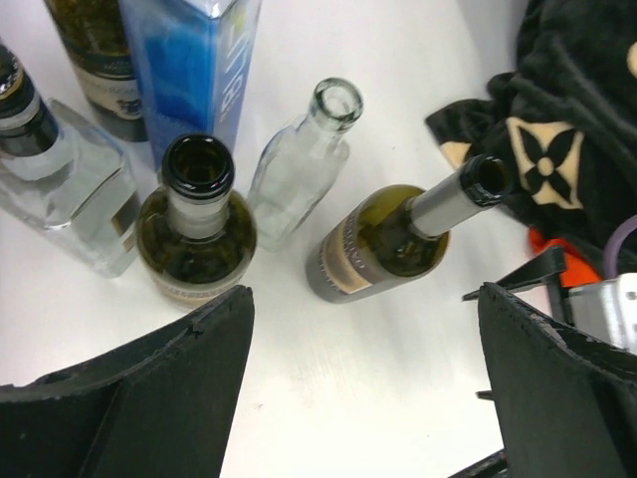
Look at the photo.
Question: Sideways bump of the blue bottle @ (185,60) with the gripper: leading edge is right or left, camera view?
Answer: Left.

Question: Should a person facing the camera turn left to look at the blue bottle @ (185,60)?
Answer: No.

